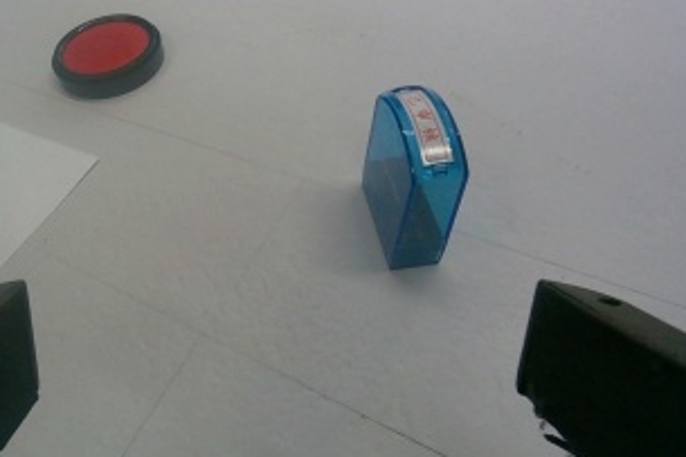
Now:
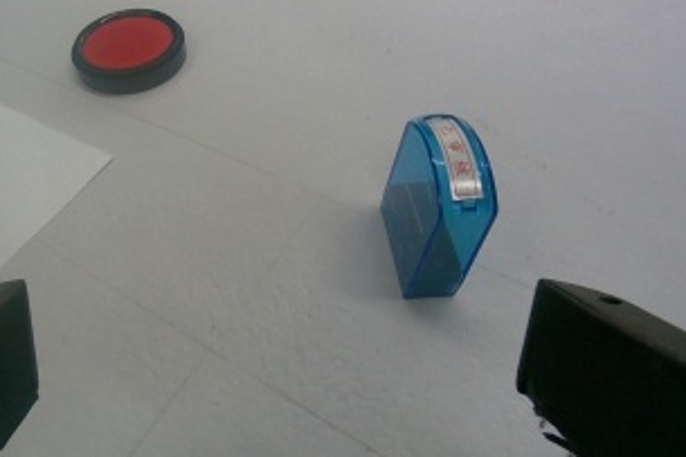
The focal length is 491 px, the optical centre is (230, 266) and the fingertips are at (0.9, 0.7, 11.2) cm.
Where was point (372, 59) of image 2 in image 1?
[345, 45]
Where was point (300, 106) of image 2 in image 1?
[277, 95]
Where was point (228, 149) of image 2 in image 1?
[210, 142]
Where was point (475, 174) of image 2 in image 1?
[444, 139]
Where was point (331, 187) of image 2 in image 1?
[313, 170]
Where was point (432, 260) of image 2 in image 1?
[413, 229]
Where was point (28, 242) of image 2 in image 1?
[21, 245]
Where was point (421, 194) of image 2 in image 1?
[396, 166]
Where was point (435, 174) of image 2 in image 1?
[406, 144]
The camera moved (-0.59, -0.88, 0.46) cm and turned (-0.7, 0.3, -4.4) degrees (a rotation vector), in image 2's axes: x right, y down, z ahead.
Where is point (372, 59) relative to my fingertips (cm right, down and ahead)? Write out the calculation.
Same point in image 1: (345, 45)
Lens distortion: small
With the camera's turn undone = (345, 45) rotated by (0.7, -0.3, 4.4) degrees = (360, 47)
Disparity in x = 360 - 372 = -12 px
Pixels from centre = 360 - 230 = 130 px
Depth = (focal length * move right - pixels from centre * move ahead) / disparity = (491 * (-0.59) - 130 * 0.46) / (-12) = (-289.69 - 59.8) / (-12) = -349.49 / (-12) = 29.1 cm
Right of the camera = (x - centre x) * depth / focal length = (372 - 230) * 29.1 / 491 = 8.4 cm
Down from the camera = (y - centre y) * depth / focal length = (59 - 266) * 29.1 / 491 = -12.3 cm
Offset = (right, down, depth) - fingertips = (8.4, -12.3, 29.1) - (0.9, 0.7, 11.2) = (7.5, -13.0, 17.9) cm
Between the fingers? no
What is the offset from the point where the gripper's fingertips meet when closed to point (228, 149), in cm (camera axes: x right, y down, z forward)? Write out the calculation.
Same point in image 1: (210, 142)
Lens distortion: small
With the camera's turn undone = (210, 142) rotated by (0.7, -0.3, 4.4) degrees = (217, 134)
Disparity in y = 134 - 149 = -15 px
Pixels from centre = 134 - 266 = -132 px
Depth = (focal length * move down - pixels from centre * move ahead) / disparity = (491 * (-0.88) - (-132) * 0.46) / (-15) = (-432.08 - (-60.72)) / (-15) = -371.36 / (-15) = 24.8 cm
Right of the camera = (x - centre x) * depth / focal length = (228 - 230) * 24.8 / 491 = -0.1 cm
Down from the camera = (y - centre y) * depth / focal length = (149 - 266) * 24.8 / 491 = -5.9 cm
Offset = (right, down, depth) - fingertips = (-0.1, -5.9, 24.8) - (0.9, 0.7, 11.2) = (-1.0, -6.6, 13.6) cm
Between the fingers? no
